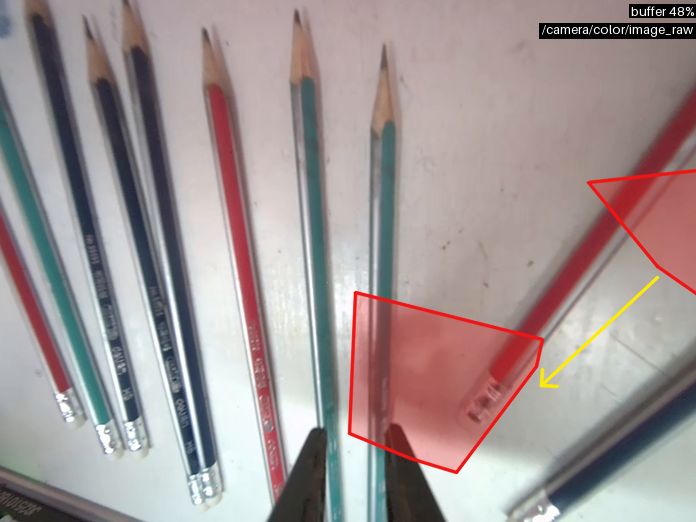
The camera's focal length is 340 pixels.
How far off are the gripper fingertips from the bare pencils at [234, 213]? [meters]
0.08 m.
